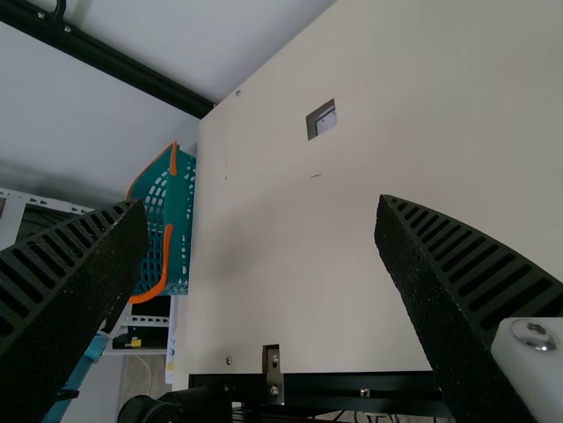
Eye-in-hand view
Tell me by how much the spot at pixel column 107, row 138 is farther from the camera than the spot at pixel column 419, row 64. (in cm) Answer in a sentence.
Along the depth axis, the spot at pixel column 107, row 138 lies beyond the spot at pixel column 419, row 64 by 59.2 cm.
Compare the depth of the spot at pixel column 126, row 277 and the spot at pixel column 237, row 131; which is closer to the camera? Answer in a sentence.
Comparing the spot at pixel column 126, row 277 and the spot at pixel column 237, row 131, the smaller distance from the camera belongs to the spot at pixel column 126, row 277.
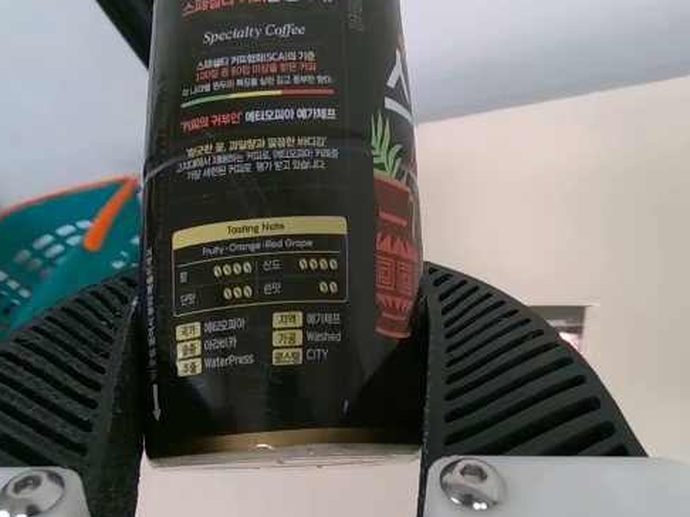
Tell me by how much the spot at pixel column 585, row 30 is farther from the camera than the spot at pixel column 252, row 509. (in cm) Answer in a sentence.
Along the depth axis, the spot at pixel column 585, row 30 lies beyond the spot at pixel column 252, row 509 by 12.7 cm.
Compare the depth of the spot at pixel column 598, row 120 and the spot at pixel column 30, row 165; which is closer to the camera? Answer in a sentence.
Comparing the spot at pixel column 598, row 120 and the spot at pixel column 30, row 165, the smaller distance from the camera belongs to the spot at pixel column 598, row 120.
